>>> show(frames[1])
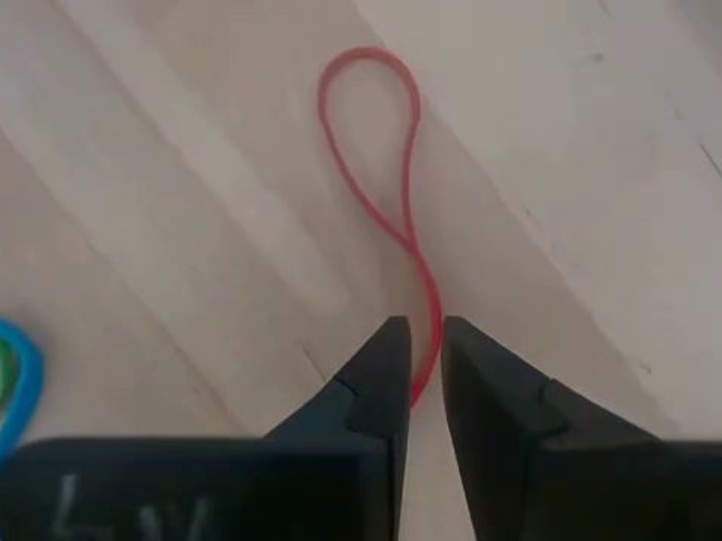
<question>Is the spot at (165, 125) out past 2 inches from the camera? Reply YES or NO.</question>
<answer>YES.</answer>
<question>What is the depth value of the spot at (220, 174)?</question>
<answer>5.1 inches.</answer>
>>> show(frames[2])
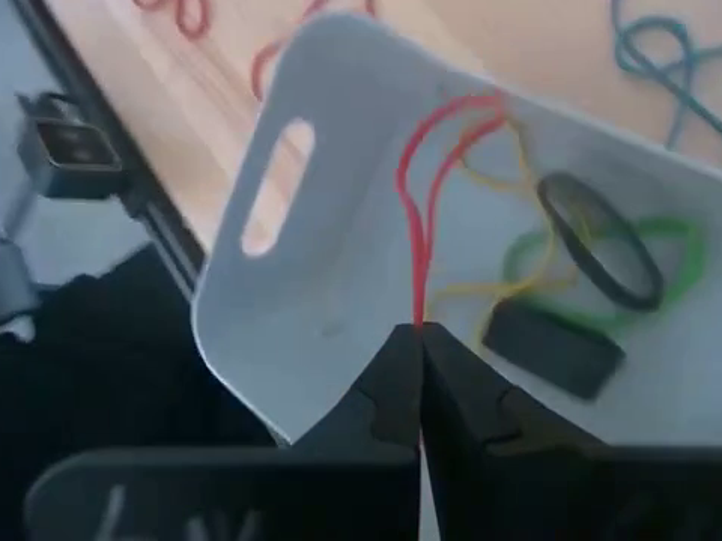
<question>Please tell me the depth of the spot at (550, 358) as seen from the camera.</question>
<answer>6.9 inches.</answer>
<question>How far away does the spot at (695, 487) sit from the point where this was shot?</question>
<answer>1.3 inches.</answer>
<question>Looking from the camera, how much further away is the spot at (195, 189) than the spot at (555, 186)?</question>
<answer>4.6 inches.</answer>
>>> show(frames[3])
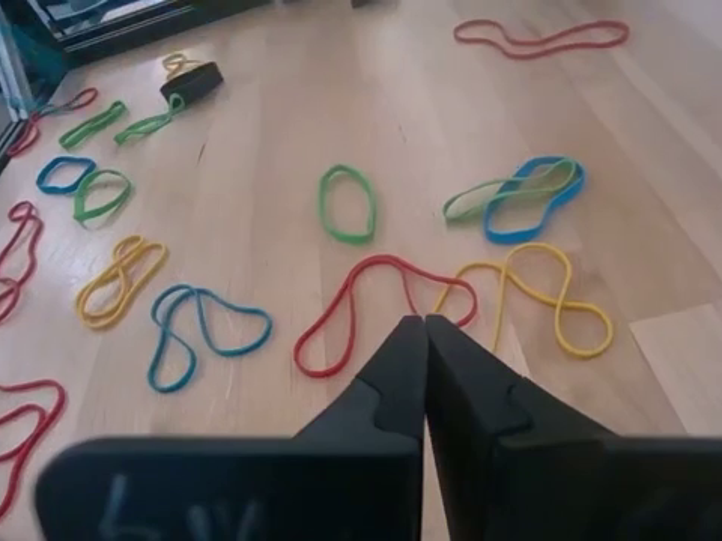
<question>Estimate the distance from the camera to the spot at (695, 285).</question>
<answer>8.5 inches.</answer>
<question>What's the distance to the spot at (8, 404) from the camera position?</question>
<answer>11.3 inches.</answer>
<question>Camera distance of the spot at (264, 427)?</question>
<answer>9.1 inches.</answer>
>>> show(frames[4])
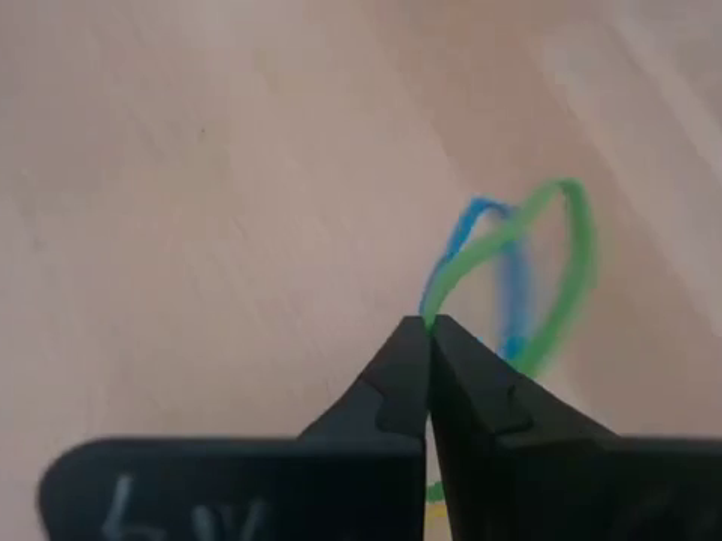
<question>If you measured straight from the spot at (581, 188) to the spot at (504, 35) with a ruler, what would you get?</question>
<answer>2.6 inches.</answer>
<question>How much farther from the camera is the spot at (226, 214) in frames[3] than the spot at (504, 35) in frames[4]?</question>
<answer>6.6 inches.</answer>
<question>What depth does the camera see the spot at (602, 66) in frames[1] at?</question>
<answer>5.1 inches.</answer>
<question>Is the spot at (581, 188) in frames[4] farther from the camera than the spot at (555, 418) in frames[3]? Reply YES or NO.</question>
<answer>YES.</answer>
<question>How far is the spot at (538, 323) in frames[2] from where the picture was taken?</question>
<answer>7.0 inches.</answer>
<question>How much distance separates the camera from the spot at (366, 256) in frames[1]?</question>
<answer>5.2 inches.</answer>
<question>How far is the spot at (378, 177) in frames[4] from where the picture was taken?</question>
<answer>6.6 inches.</answer>
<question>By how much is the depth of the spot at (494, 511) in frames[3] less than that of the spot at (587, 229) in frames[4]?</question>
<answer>3.9 inches.</answer>
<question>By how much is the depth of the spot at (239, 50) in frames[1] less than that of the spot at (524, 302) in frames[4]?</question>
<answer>1.1 inches.</answer>
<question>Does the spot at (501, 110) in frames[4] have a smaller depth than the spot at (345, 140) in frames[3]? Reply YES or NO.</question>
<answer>YES.</answer>
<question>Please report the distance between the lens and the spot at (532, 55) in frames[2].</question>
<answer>7.6 inches.</answer>
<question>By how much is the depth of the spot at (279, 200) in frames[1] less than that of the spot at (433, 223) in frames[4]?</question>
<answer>1.3 inches.</answer>
